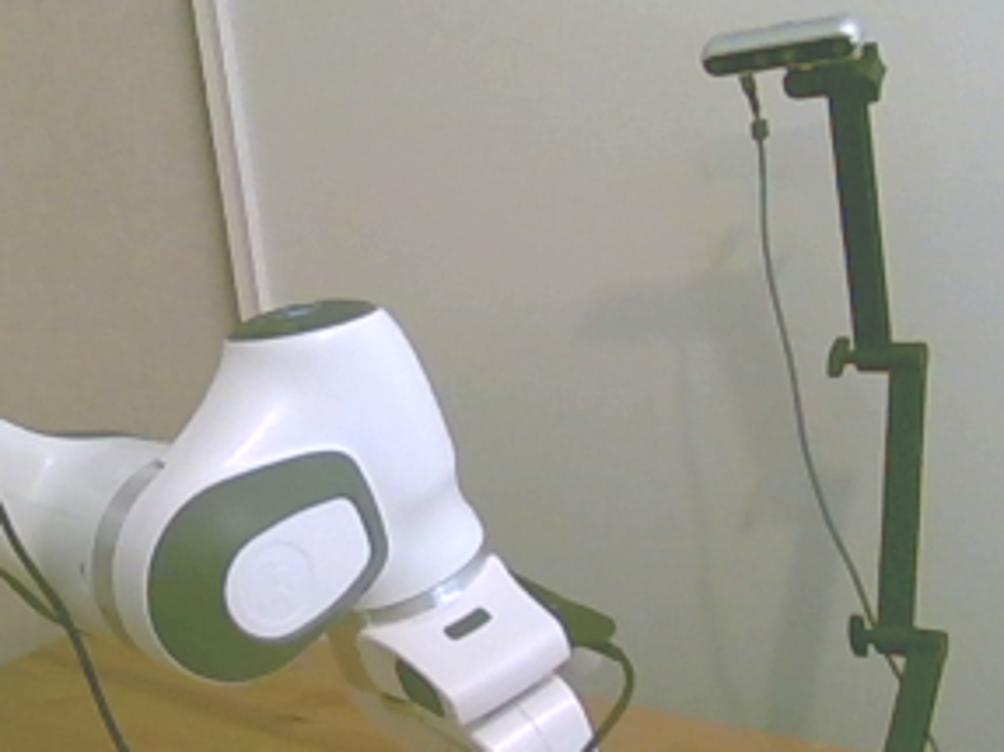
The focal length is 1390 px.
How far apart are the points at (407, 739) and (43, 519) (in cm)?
22.4
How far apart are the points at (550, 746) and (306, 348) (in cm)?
19.8
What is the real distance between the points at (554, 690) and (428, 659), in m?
0.056
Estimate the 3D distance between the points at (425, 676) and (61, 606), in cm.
16.6
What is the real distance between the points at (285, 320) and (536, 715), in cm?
20.0
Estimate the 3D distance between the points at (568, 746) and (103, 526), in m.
0.218
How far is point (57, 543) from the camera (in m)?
0.603
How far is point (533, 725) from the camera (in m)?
0.589
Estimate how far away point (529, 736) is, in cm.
58.7
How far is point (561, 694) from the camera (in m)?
0.597
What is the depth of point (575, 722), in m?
0.594
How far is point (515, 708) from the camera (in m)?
0.593
